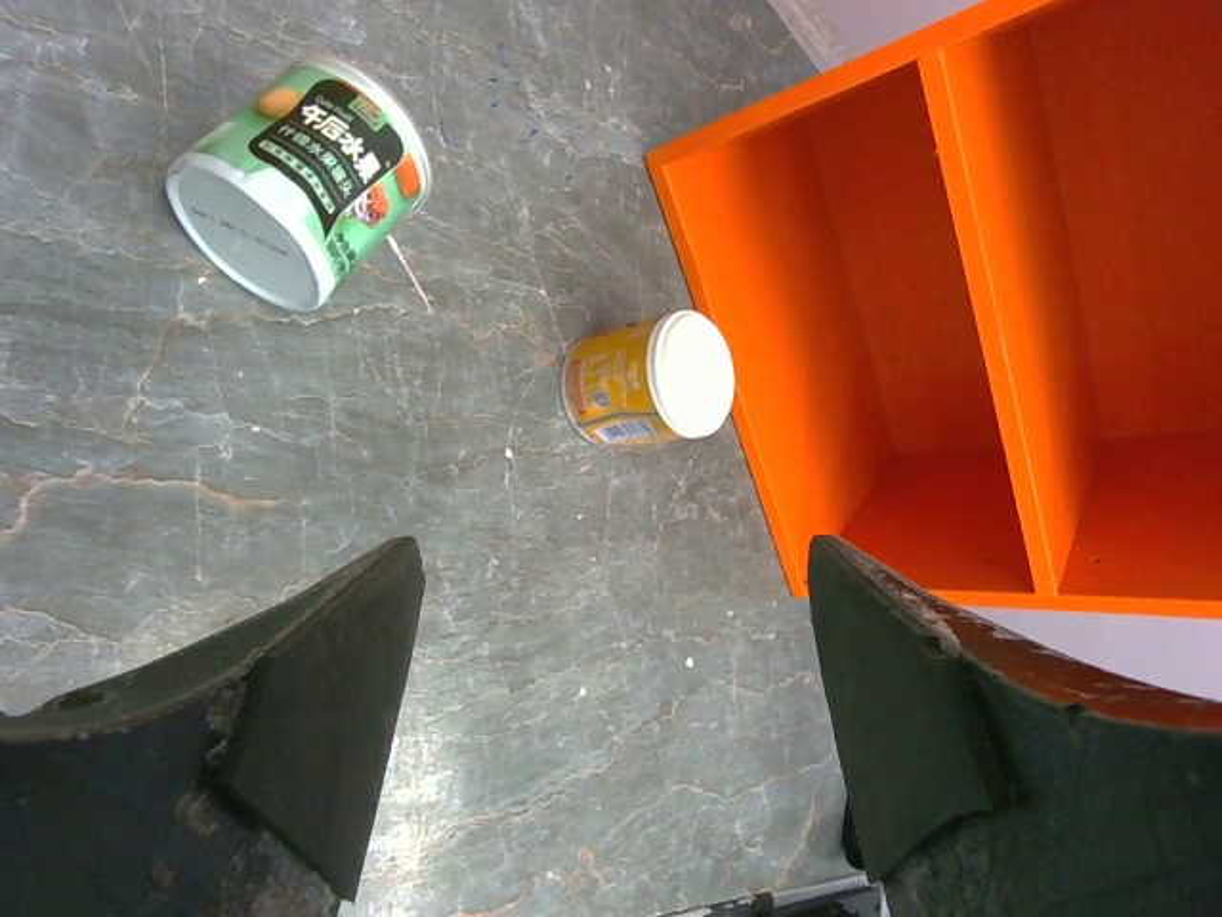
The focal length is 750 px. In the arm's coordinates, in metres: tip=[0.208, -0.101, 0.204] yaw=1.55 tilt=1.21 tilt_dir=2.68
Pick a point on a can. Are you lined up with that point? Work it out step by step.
Can: pixel (291, 191)
Going straight down, the gripper lands at: (226, 558)
Gap right in the image ~ -0.011 m, ignoring height (the point only appears right of the landing spot because of the viewpoint)
Gap up in the image ~ 0.120 m
Image right, in the arm's axes = (cos(yaw), sin(yaw)) = (cos(1.55), sin(1.55)) = (0.021, 1.000)
Image up, in the arm's axes = (-sin(yaw), cos(yaw)) = (-1.000, 0.021)
Move = gap right * image right + gap up * image up = -0.011 * (0.021, 1.000) + 0.120 * (-1.000, 0.021) = (-0.120, -0.008) m
Goal = tip + move = (0.208, -0.101) + (-0.120, -0.008) = (0.088, -0.109) m
Distance to move = sqrt((-0.120)**2 + (-0.008)**2) = 0.120 m
Lined up (within 0.02 m)? 0.120 >= 0.02, so no
